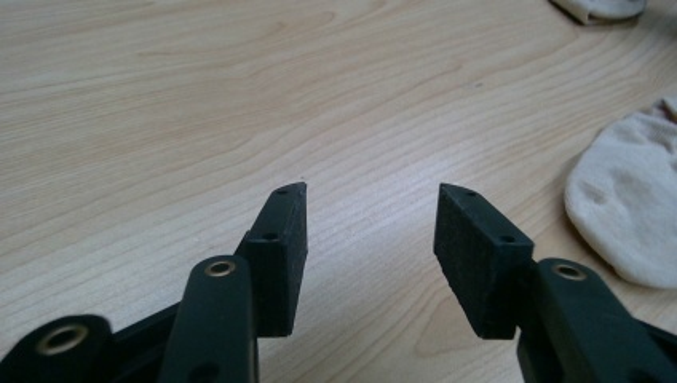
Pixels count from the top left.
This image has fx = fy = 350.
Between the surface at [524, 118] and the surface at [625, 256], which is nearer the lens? surface at [625, 256]
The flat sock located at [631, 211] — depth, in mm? 183
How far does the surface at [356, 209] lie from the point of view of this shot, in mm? 170
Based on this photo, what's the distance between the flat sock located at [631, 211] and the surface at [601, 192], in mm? 18
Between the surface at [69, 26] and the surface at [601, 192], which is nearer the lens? surface at [601, 192]
